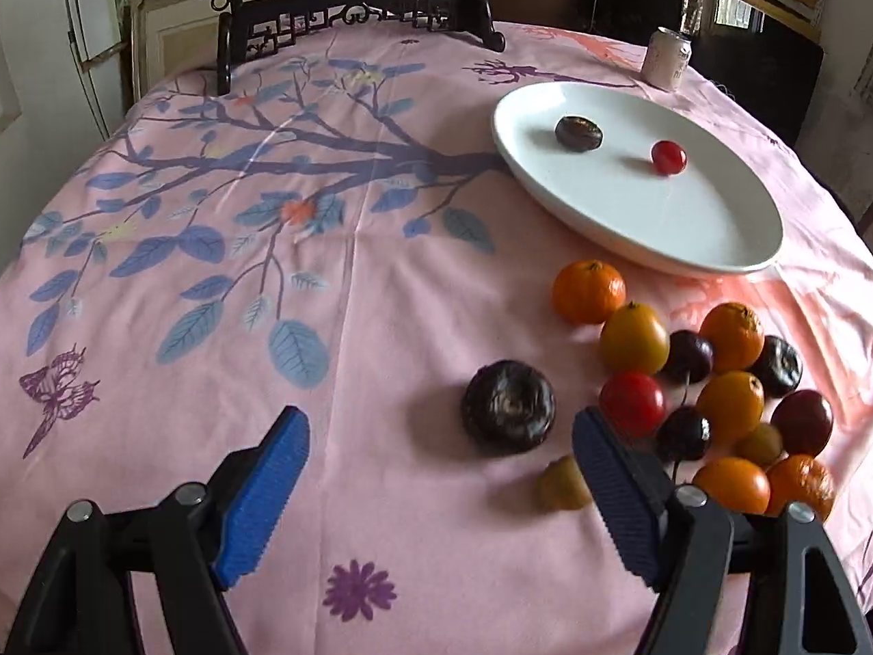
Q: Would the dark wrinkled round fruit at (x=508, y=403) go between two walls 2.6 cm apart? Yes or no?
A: no
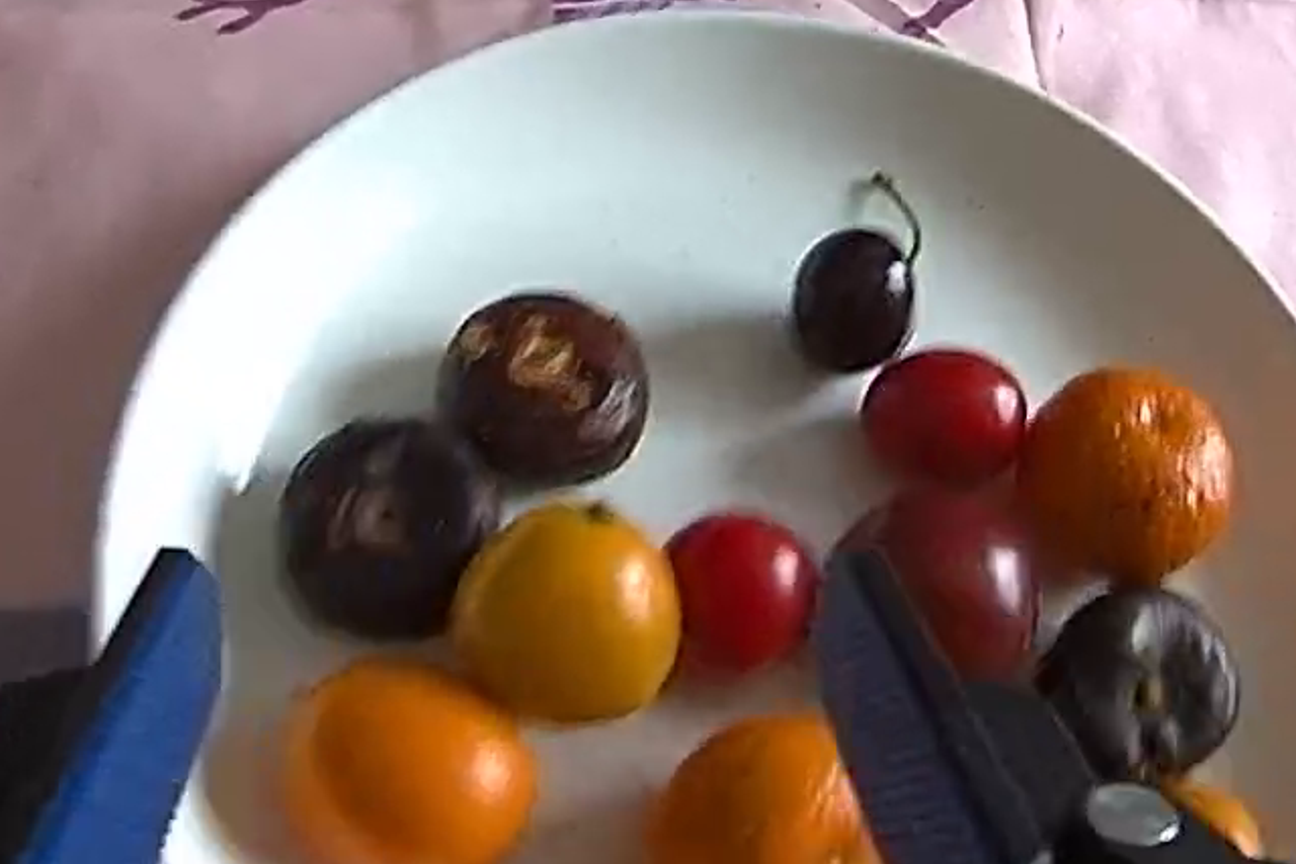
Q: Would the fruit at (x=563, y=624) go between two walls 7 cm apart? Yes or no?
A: yes
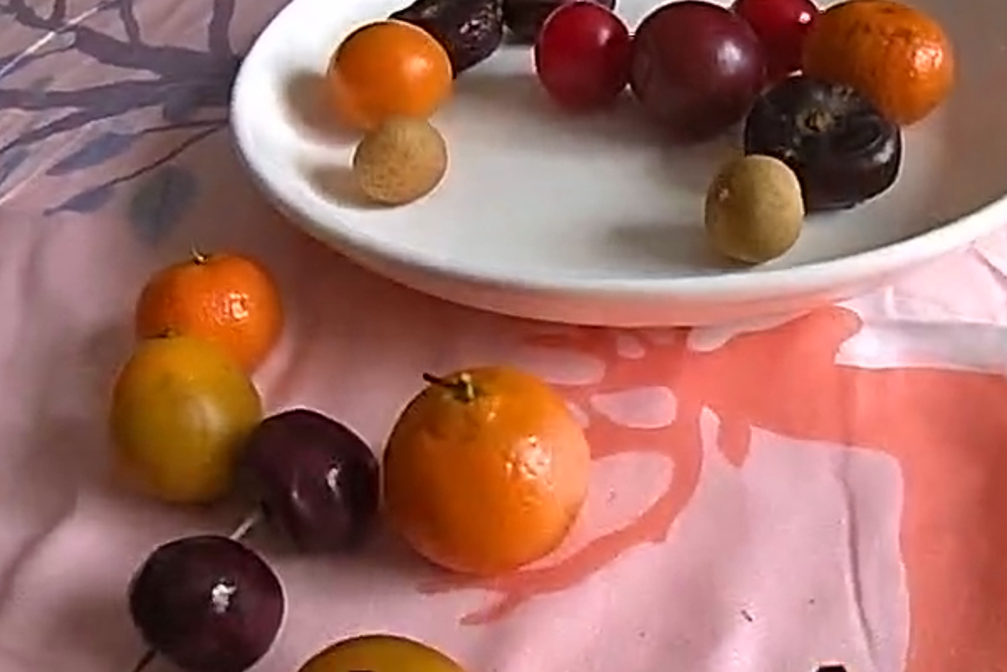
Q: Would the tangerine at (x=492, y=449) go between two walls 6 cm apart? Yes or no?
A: yes
